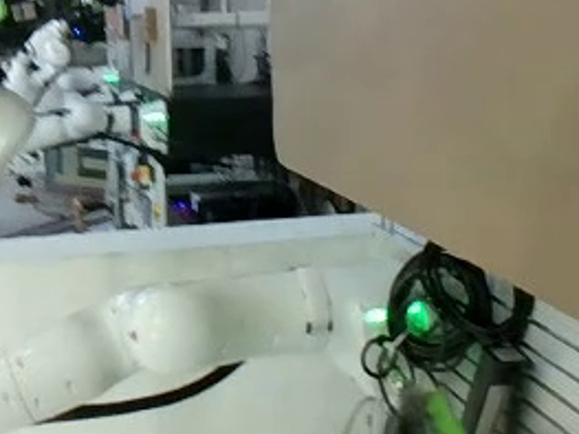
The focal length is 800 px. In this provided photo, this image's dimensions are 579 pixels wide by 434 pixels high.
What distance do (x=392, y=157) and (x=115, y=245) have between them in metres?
1.351

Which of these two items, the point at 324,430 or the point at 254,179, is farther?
the point at 254,179

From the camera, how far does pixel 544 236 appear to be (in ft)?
1.835

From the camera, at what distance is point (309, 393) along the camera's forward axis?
87.53 inches

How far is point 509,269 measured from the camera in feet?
1.987

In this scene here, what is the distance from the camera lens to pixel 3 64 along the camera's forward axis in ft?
3.398

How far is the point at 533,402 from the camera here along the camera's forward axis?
0.817 metres

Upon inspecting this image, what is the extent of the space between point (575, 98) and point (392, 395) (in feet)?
1.921

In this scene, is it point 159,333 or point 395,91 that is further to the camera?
point 159,333

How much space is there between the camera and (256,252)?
2067mm

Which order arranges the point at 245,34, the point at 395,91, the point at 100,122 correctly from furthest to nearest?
the point at 245,34 > the point at 100,122 > the point at 395,91

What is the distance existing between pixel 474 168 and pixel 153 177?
2.599m

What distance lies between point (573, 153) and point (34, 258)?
5.345ft

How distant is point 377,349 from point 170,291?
272 mm

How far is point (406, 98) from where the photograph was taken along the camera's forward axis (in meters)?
0.756

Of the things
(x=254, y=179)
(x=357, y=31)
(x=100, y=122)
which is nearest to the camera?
(x=357, y=31)

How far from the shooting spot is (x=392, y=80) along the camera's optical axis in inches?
30.68

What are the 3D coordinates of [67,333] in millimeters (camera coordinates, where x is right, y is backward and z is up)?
(-264, -912, -141)

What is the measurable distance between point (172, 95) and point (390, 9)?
96.17 inches

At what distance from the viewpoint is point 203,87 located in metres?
3.385

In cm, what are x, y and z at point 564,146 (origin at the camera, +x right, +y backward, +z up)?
(19.3, -52.9, 4.8)

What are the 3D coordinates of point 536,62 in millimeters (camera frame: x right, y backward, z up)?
(180, -548, 110)

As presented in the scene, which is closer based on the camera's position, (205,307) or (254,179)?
(205,307)
